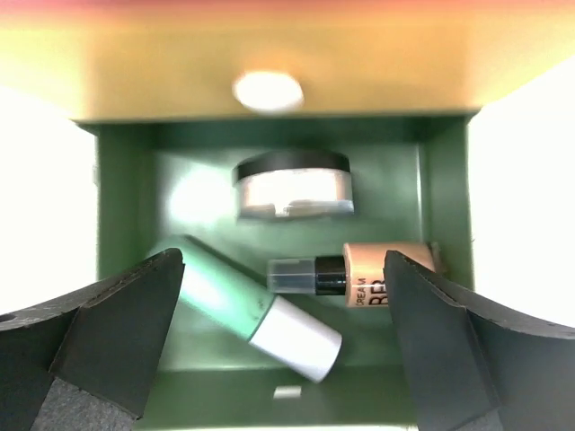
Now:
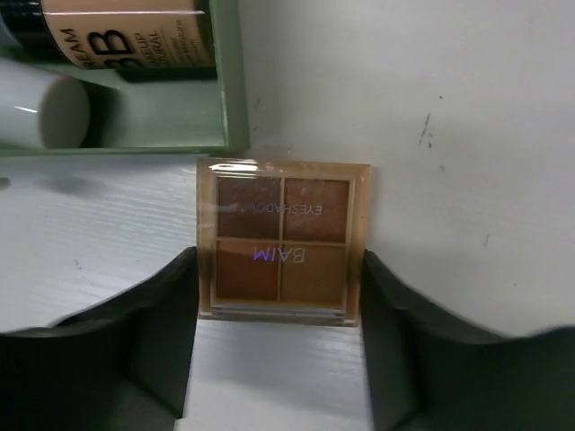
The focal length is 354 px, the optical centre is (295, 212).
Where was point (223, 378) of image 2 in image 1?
out of view
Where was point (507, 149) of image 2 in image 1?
out of view
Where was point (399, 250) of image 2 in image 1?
out of view
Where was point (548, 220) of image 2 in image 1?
out of view
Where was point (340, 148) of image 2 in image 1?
hidden
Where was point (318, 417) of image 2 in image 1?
out of view
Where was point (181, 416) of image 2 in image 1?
on the gripper
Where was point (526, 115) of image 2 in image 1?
out of view
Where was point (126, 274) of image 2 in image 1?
out of view
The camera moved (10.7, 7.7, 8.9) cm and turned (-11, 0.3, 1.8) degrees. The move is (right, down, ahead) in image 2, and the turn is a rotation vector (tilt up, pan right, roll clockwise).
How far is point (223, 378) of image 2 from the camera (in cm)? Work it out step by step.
Same point in image 1: out of view, so can't triangulate
Estimated depth ≈ 16.0 cm
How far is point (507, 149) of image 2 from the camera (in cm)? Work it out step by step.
Same point in image 1: out of view, so can't triangulate
Estimated depth ≈ 14.6 cm
